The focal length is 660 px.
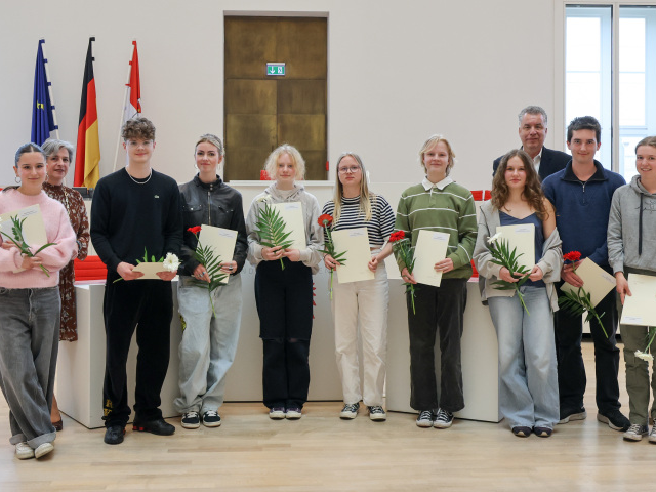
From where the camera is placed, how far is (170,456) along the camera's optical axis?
120 inches

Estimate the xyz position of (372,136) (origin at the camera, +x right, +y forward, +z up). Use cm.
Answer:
(53, 796, 131)

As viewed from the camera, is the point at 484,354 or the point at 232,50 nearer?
the point at 484,354

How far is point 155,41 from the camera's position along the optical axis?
7.73 m

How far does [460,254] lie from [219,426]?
1.58m

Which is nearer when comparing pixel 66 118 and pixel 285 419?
pixel 285 419

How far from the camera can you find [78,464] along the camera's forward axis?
294 centimetres

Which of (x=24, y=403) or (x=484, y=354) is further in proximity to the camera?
(x=484, y=354)

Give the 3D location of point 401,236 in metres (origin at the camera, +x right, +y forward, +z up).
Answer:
(0.39, 3.50, 0.05)

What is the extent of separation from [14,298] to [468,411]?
240cm

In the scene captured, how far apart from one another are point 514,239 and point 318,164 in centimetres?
493

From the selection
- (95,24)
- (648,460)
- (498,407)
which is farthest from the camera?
(95,24)

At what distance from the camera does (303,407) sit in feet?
13.2

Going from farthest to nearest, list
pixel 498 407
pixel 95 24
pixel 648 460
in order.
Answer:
pixel 95 24 > pixel 498 407 > pixel 648 460

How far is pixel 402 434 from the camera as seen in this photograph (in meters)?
3.41

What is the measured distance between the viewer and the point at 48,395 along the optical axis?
3.16 m

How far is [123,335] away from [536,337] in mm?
2093

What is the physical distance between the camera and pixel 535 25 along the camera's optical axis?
8.02 m

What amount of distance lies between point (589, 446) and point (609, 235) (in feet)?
3.44

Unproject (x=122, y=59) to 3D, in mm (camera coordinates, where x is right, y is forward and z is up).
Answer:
(-2377, 7706, 2152)

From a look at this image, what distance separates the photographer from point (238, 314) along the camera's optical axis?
3777 mm

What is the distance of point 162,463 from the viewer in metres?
2.94

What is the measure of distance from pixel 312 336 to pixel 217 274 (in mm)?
872
